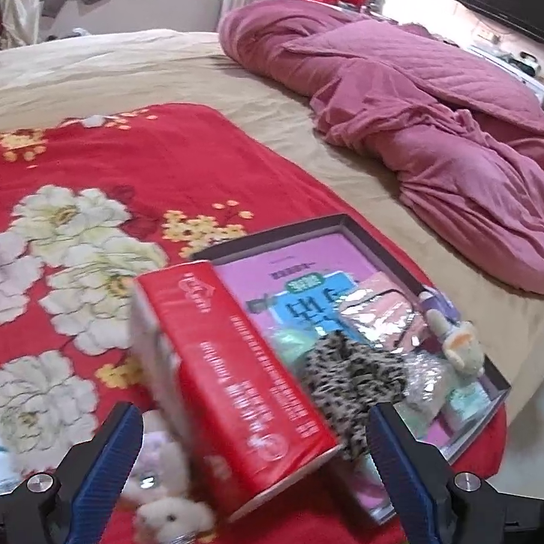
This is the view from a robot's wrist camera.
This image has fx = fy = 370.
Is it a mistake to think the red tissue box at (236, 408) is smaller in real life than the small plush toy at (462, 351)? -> Yes
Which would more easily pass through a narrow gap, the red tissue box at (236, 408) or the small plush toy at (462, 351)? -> The small plush toy
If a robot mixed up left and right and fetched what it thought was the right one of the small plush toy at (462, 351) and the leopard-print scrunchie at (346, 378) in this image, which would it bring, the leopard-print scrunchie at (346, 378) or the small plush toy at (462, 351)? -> The leopard-print scrunchie
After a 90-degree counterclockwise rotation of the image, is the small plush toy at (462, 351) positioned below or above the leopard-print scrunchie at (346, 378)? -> Above
